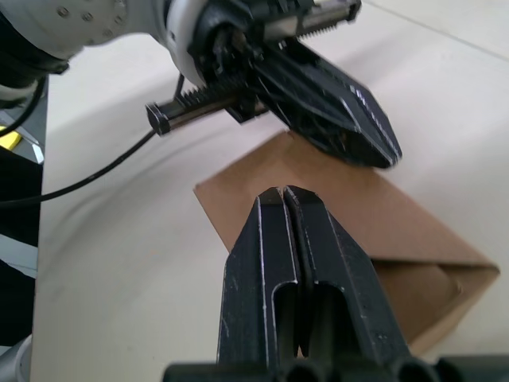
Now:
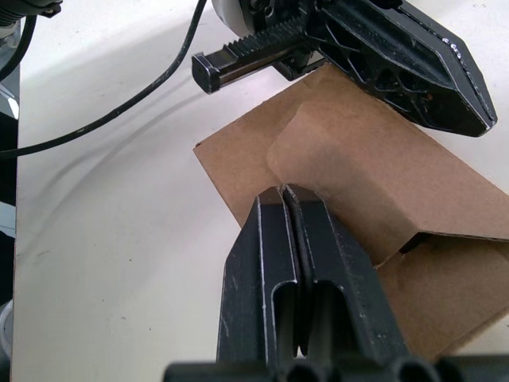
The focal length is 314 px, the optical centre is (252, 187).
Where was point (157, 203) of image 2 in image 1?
[156, 240]
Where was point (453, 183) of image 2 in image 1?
[384, 216]
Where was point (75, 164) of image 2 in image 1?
[86, 206]
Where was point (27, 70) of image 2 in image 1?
[52, 123]
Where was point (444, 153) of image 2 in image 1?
[381, 191]
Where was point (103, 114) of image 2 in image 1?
[113, 161]
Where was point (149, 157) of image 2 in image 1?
[151, 199]
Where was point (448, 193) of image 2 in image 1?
[378, 225]
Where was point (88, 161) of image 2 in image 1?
[97, 203]
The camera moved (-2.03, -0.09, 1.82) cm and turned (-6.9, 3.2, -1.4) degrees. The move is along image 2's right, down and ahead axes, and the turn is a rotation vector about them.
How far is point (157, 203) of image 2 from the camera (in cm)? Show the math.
Match in image 1: (156, 240)
Lens distortion: small
With the camera's turn undone = (156, 240) rotated by (6.9, -3.2, 1.4) degrees = (137, 200)
Disparity in x = 137 - 157 = -20 px
Pixels from centre = 137 - 252 = -115 px
Depth = (focal length * move right - pixels from centre * move ahead) / disparity = (314 * (-2.03) - (-115) * 1.82) / (-20) = (-637.42 - (-209.3)) / (-20) = -428.12 / (-20) = 21.4 cm
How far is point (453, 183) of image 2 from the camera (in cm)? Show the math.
Match in image 1: (384, 216)
Lens distortion: small
With the camera's turn undone = (384, 216) rotated by (6.9, -3.2, 1.4) degrees = (363, 181)
Disparity in x = 363 - 453 = -90 px
Pixels from centre = 363 - 252 = 111 px
Depth = (focal length * move right - pixels from centre * move ahead) / disparity = (314 * (-2.03) - 111 * 1.82) / (-90) = (-637.42 - 202.02) / (-90) = -839.44 / (-90) = 9.3 cm
